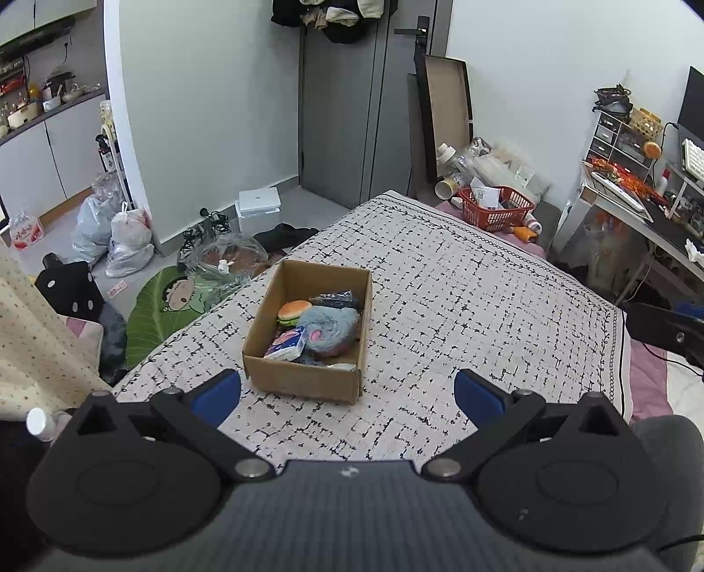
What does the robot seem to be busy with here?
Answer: Packing or unpacking a box
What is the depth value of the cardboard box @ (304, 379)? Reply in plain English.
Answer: Relative to the camera, the cardboard box @ (304, 379) sits at a depth of 40.7 centimetres.
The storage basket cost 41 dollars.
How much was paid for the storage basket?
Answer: The storage basket cost 41 dollars.
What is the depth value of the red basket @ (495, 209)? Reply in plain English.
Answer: The estimated depth of the red basket @ (495, 209) from the camera is 82.2 centimetres.
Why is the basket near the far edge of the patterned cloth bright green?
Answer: The basket there is actually red, not green.
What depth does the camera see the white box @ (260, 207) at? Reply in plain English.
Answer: Looking through the camera, the white box @ (260, 207) is about 141.8 centimetres away.
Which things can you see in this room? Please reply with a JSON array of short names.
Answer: ["cardboard box", "fluffy blue item", "toy burger", "blue-and-white packet", "red basket", "patterned cloth", "plastic bags", "green rug", "grey door", "desk", "keyboard", "polka-dot curtain", "black gripper"]
